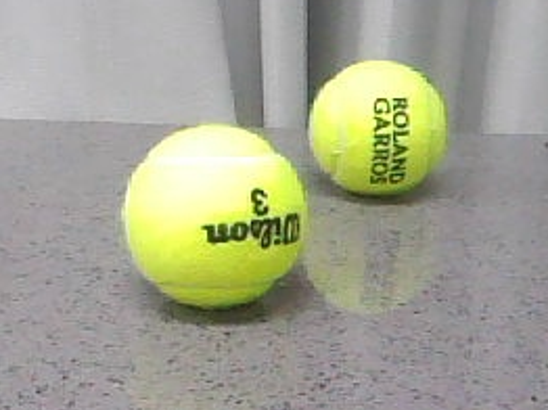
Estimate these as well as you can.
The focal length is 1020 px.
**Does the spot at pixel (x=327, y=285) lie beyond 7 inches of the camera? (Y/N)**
Y

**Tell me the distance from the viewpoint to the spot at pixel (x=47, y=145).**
It's roughly 59.1 centimetres from the lens.

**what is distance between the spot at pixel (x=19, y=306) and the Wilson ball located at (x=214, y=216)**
Just about 8.7 centimetres.

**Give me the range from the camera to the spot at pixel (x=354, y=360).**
The depth is 34.6 centimetres.

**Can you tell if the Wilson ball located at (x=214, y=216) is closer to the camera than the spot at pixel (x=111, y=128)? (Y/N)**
Y

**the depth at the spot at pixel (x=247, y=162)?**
It's roughly 36.1 centimetres from the lens.

